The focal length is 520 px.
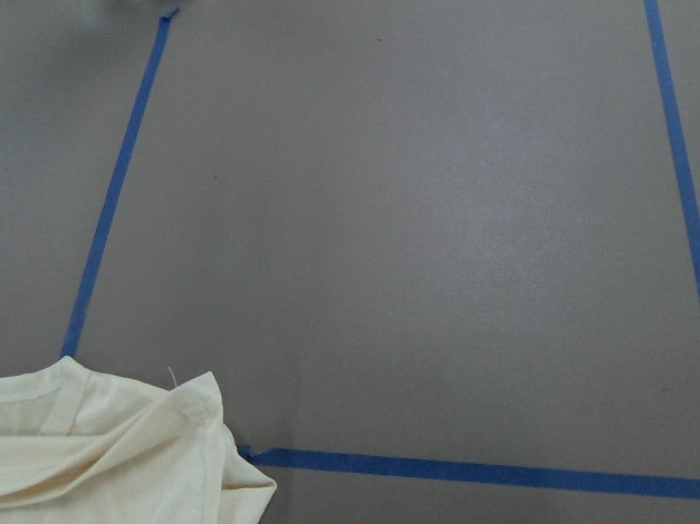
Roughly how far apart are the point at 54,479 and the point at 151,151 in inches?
9.10

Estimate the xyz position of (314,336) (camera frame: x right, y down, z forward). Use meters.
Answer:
(-0.022, 0.046, 0.322)

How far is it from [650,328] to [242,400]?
0.815 ft

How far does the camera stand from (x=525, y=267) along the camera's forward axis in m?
0.33

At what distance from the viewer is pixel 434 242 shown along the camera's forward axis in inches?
13.47

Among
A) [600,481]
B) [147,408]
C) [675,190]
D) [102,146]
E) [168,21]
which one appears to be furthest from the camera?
[168,21]

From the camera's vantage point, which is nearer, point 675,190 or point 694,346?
point 694,346

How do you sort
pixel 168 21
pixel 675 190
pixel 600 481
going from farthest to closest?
pixel 168 21 > pixel 675 190 > pixel 600 481

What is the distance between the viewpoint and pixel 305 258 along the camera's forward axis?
0.34m

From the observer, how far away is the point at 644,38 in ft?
1.31

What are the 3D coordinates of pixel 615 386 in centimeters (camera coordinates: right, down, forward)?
(15.3, 7.2, 29.6)

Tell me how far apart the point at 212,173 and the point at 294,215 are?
7.3 cm

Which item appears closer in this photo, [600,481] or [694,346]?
[600,481]

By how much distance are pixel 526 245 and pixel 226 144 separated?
0.23m

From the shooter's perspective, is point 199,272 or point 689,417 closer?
point 689,417

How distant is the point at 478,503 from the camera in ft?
0.91

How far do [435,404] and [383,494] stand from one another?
2.27 inches

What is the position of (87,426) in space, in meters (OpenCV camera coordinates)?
(-0.152, 0.095, 0.299)

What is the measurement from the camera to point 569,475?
11.00 inches

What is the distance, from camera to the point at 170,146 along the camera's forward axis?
39.2 cm

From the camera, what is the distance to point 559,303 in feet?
1.04

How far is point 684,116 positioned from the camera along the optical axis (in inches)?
14.42

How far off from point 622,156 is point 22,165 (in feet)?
1.45
